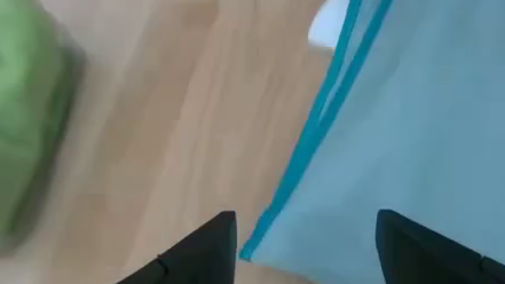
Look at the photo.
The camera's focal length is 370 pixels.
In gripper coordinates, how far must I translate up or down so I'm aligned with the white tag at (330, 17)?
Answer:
up: 2.4 inches
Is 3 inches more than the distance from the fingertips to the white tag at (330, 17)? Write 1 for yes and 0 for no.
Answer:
0
